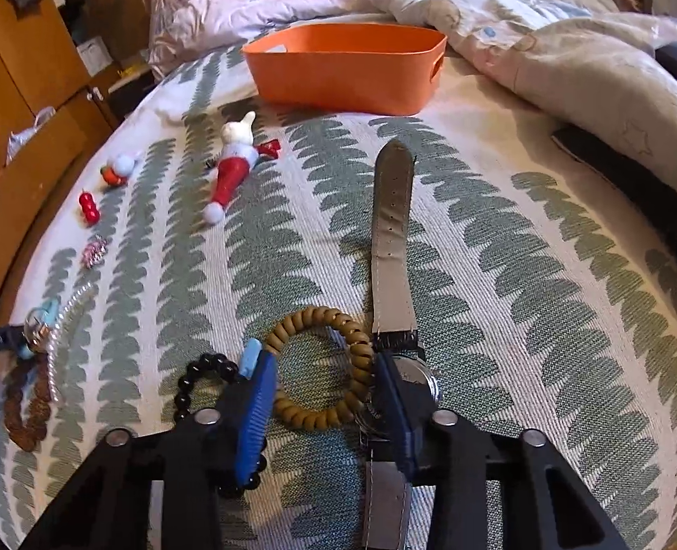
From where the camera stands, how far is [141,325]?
17.9cm

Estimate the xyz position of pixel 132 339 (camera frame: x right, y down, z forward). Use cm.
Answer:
(-14.0, 4.4, 17.5)

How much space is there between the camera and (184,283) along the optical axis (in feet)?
0.608

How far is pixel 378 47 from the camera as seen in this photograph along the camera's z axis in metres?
0.304

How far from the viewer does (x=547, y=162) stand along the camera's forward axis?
8.12 inches

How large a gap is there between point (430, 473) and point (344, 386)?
7.4 centimetres

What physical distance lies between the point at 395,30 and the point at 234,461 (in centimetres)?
40.9

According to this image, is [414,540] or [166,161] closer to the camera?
[414,540]

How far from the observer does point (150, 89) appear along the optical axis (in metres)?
1.127

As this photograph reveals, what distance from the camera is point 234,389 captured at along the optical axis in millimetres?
90

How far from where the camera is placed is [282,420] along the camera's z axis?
129 millimetres

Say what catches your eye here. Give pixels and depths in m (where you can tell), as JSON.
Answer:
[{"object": "watch", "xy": [394, 270], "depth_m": 0.154}, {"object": "black bead bracelet", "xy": [198, 375]}, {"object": "orange basket", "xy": [343, 78], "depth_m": 0.230}, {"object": "bed", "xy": [555, 280], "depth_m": 0.135}, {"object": "tan spiral hair tie", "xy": [323, 366]}]

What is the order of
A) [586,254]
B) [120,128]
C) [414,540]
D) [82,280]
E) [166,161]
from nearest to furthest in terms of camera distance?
[414,540] < [586,254] < [82,280] < [166,161] < [120,128]

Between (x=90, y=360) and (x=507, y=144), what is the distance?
1.233 feet

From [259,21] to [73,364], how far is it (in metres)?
0.900

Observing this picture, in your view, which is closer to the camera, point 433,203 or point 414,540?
point 414,540

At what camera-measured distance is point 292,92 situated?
268mm

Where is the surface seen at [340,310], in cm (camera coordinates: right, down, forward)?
(0.1, 1.7, 15.0)
